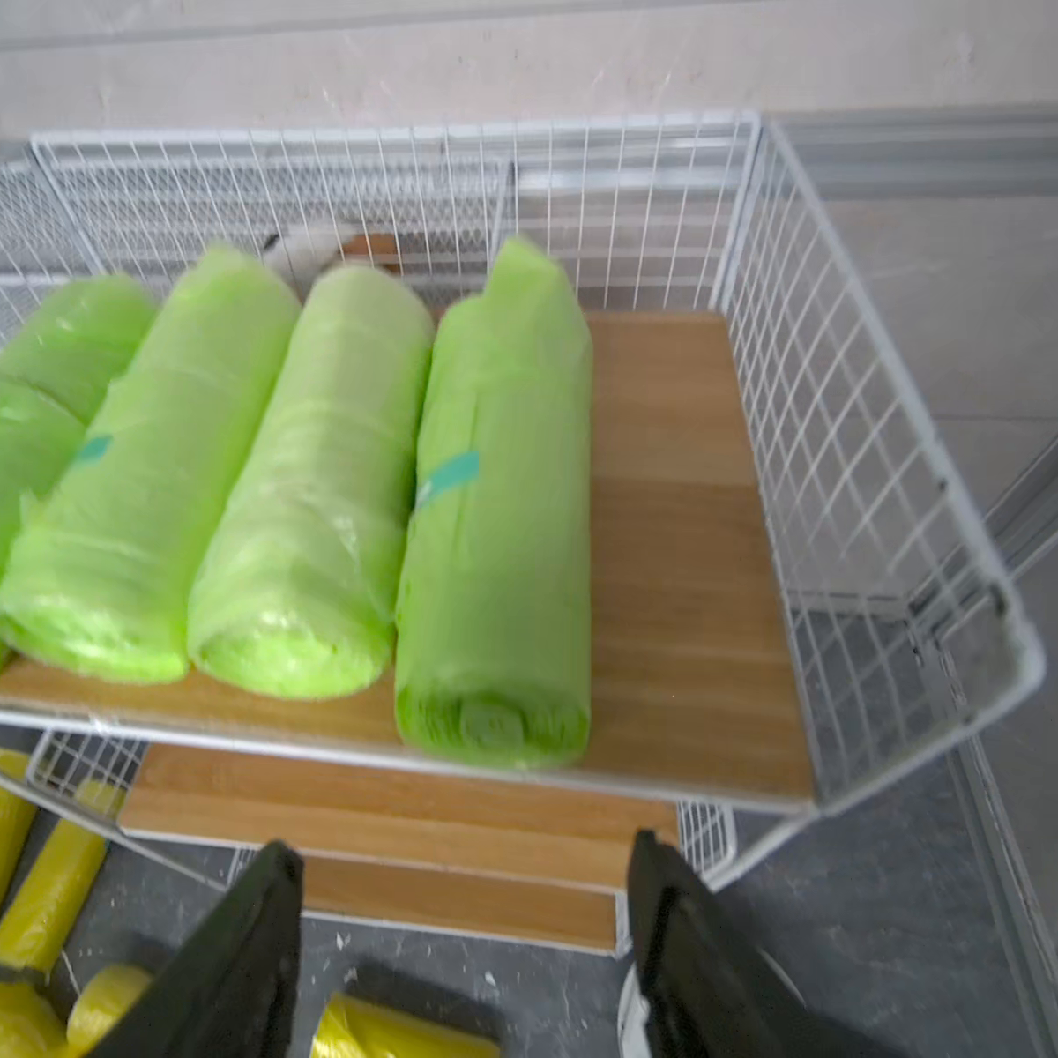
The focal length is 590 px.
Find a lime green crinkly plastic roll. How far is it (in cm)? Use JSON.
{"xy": [86, 607], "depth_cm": 14.5}
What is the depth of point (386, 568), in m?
0.149
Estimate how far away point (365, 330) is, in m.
0.189
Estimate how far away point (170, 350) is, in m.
0.190
